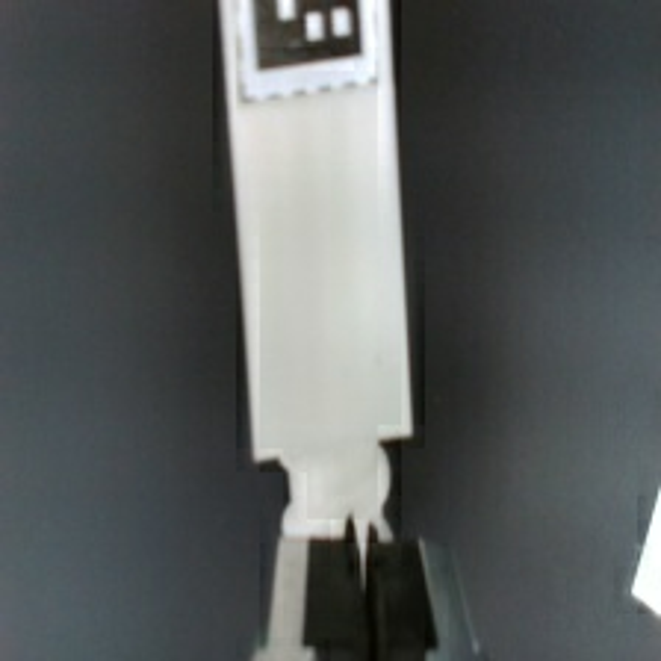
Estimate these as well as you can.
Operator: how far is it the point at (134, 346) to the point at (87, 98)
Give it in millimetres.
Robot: Roughly 37 millimetres
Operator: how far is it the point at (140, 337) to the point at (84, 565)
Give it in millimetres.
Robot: Roughly 37 millimetres
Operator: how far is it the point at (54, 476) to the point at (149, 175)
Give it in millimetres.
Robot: Roughly 50 millimetres
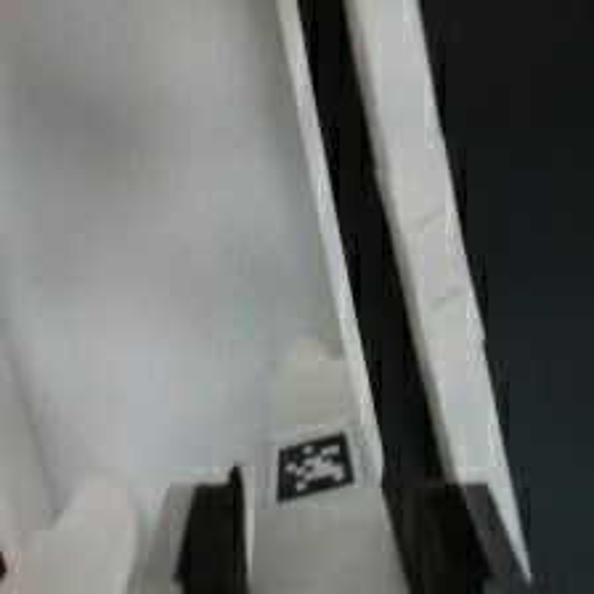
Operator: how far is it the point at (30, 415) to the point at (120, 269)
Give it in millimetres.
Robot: Roughly 47 millimetres
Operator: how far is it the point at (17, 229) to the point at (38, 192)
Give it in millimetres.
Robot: Roughly 11 millimetres
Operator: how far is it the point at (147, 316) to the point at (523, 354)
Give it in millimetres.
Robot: Roughly 168 millimetres
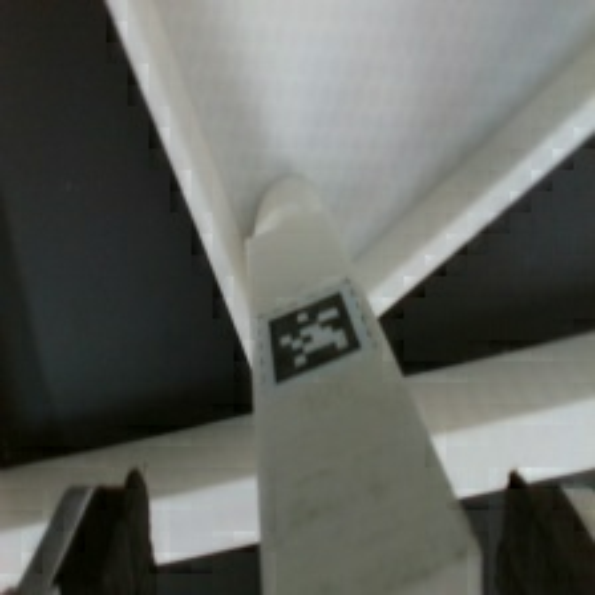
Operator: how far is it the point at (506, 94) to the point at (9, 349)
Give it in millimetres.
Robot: Roughly 236 millimetres
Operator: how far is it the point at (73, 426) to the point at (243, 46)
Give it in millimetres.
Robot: Roughly 137 millimetres
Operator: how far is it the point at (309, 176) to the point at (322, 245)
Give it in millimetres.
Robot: Roughly 49 millimetres
